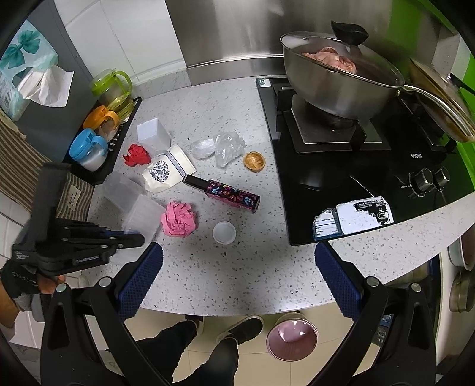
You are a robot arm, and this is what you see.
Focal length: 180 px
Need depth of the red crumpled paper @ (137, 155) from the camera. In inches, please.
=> About 12.4 inches.
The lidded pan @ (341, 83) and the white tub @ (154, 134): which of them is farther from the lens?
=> The white tub.
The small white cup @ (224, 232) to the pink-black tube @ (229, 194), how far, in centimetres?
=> About 5.4 centimetres.
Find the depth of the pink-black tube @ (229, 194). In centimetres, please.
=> About 26.1 centimetres.
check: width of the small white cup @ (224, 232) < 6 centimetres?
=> Yes.
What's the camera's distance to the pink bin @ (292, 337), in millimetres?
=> About 663 millimetres.
